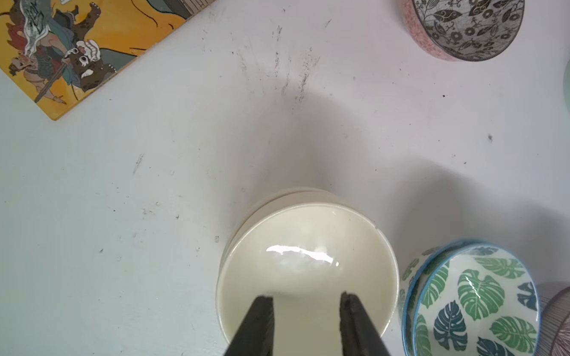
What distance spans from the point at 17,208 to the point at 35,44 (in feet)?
0.381

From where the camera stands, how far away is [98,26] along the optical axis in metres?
0.229

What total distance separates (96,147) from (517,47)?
43.5 cm

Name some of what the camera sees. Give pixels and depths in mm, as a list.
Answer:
- cream-white bowls (307,270): 230 mm

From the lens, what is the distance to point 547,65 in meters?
0.303

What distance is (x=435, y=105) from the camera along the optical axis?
0.284 meters

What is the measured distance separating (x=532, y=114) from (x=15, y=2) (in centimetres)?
49.2

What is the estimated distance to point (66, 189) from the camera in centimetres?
24.1

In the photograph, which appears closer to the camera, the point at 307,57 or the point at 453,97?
the point at 307,57

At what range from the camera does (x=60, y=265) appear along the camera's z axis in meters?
0.244

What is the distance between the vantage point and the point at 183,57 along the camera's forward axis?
246 millimetres

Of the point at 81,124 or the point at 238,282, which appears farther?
the point at 81,124

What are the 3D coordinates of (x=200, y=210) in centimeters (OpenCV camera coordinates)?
(-7.1, 2.4, 25.7)

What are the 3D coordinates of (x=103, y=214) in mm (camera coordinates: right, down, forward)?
(-143, 26, 246)

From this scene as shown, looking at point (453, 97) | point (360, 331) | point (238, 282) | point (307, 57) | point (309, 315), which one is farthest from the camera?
point (453, 97)

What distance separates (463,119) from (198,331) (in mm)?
319

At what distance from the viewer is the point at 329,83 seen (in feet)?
0.872

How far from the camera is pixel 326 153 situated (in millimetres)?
270
